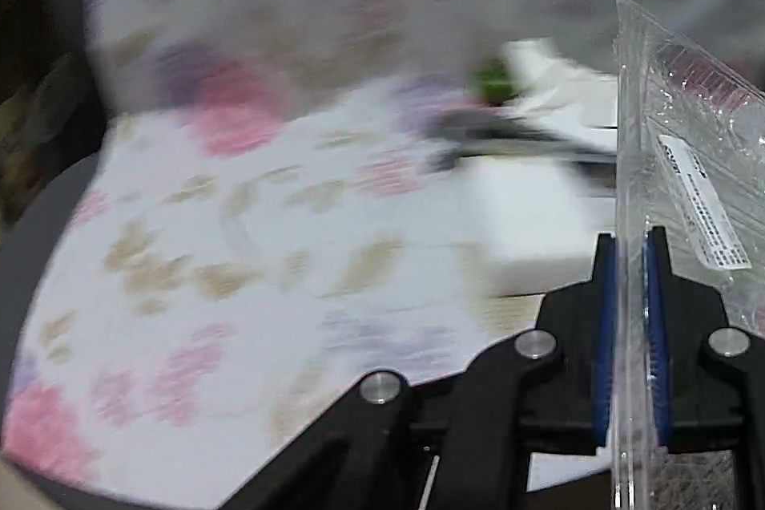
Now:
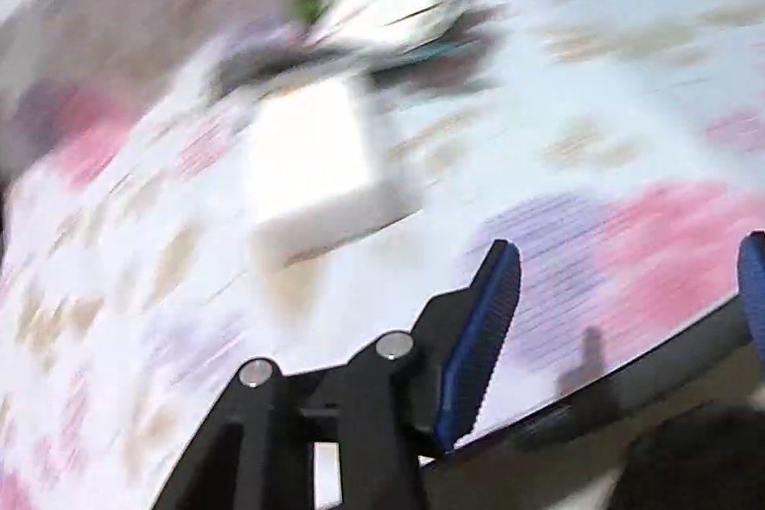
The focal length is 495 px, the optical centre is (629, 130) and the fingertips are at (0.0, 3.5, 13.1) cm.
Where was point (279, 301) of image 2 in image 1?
[493, 328]
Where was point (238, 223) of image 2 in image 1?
[448, 252]
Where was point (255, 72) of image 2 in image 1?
[461, 130]
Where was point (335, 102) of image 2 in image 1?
[555, 181]
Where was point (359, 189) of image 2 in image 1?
[588, 256]
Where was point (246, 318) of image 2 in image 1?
[453, 335]
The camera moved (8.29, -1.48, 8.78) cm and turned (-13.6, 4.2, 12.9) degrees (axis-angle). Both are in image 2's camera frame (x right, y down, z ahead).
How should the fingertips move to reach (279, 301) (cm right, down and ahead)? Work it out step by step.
Same point in image 1: (493, 328)
Lens distortion: too large to triangulate
Depth ≈ 17.1 cm
Right of the camera ≈ -15.7 cm
Down from the camera ≈ 7.7 cm
From the fingertips = (right, down, depth) − fingertips = (-15.7, 7.7, 17.1) − (0.0, 3.5, 13.1) = (-15.7, 4.2, 4.0) cm
Is that point where the fingertips would close? no
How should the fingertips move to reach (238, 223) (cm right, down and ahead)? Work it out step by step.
Same point in image 1: (448, 252)
Lens distortion: too large to triangulate
Depth ≈ 19.5 cm
Right of the camera ≈ -20.4 cm
Down from the camera ≈ 4.8 cm
From the fingertips = (right, down, depth) − fingertips = (-20.4, 4.8, 19.5) − (0.0, 3.5, 13.1) = (-20.4, 1.3, 6.4) cm
Is that point where the fingertips would close? no
